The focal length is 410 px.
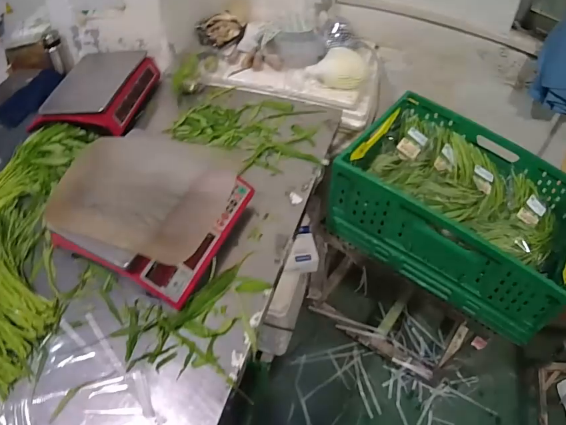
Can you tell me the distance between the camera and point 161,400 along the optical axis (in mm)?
595

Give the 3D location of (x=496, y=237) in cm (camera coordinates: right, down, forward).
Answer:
(45.6, 4.8, 79.2)

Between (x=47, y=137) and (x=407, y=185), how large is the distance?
0.90 meters

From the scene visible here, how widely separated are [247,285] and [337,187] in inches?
13.19

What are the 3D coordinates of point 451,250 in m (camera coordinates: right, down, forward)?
(0.365, 0.078, 0.837)

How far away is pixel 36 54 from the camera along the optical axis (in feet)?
4.30

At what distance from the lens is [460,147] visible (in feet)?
3.30

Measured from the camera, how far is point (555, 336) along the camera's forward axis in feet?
4.30

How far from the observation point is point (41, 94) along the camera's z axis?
45.25 inches

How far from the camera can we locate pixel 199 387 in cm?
60.9

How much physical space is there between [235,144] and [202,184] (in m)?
0.27

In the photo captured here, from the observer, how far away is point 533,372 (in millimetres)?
1242

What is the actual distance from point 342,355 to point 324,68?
98.8 centimetres

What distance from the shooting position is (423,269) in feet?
3.02

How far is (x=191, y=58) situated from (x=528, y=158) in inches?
39.01

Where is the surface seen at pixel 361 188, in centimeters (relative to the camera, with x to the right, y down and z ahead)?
(17.4, -5.5, 90.0)

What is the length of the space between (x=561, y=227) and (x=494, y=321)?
1.115ft

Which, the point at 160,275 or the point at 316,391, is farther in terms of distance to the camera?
the point at 316,391

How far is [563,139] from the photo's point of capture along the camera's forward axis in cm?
127.5

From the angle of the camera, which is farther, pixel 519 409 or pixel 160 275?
pixel 519 409
